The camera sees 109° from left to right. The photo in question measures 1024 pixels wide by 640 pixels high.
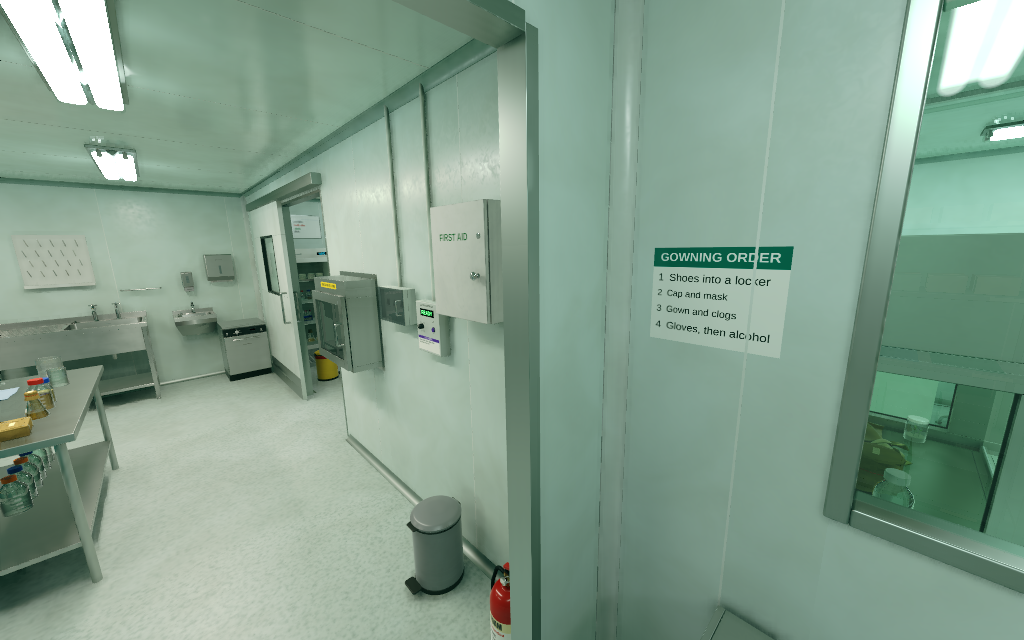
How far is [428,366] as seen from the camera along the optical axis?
2090 mm

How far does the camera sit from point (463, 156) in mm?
1598

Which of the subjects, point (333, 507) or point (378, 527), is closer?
point (378, 527)

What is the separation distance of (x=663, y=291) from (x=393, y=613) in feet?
6.05

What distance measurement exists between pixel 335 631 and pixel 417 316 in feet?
4.77

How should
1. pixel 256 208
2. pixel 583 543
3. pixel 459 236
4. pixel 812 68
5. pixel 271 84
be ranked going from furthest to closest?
1. pixel 256 208
2. pixel 271 84
3. pixel 459 236
4. pixel 583 543
5. pixel 812 68

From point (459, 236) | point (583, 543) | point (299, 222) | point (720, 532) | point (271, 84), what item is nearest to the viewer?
point (720, 532)

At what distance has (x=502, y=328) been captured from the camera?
62.25 inches

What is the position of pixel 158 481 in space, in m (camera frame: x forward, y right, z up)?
(2.719, -2.590, -1.183)

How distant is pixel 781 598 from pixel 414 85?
2286 millimetres

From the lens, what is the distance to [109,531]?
2.24 m

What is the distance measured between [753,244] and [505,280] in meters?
0.60

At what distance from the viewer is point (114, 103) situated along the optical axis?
67.83 inches

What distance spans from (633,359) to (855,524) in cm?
60.2

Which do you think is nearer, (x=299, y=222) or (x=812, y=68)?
(x=812, y=68)

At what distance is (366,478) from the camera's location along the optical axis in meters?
2.71

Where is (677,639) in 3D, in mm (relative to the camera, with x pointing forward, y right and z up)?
(1189, 530, -1023)

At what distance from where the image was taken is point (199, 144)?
2666mm

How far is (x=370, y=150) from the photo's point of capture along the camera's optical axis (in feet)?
7.24

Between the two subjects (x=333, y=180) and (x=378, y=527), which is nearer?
(x=378, y=527)

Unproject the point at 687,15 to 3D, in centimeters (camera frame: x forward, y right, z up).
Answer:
(90.8, 42.9, 74.5)

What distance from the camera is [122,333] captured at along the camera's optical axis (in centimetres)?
396.7

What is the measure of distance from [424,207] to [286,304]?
2955 mm
